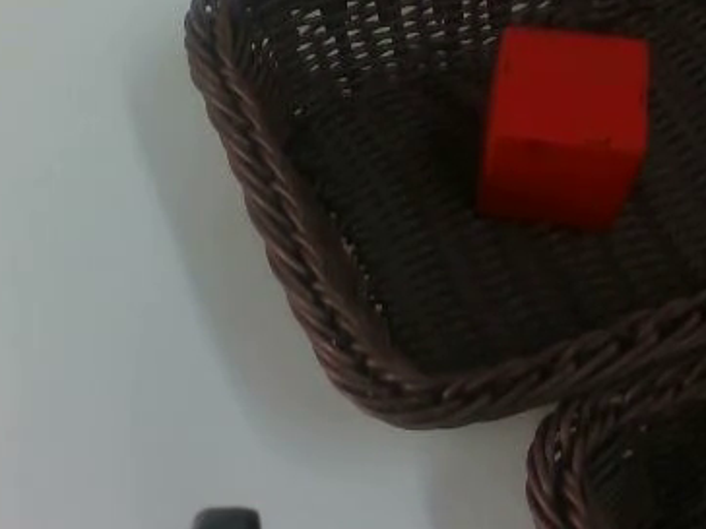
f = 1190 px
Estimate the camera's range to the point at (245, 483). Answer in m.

0.402

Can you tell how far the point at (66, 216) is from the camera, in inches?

17.7

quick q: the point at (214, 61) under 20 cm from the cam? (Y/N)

N.

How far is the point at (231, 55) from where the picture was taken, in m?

0.407

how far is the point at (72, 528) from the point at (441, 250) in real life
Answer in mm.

161

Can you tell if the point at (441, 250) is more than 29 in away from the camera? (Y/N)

N.

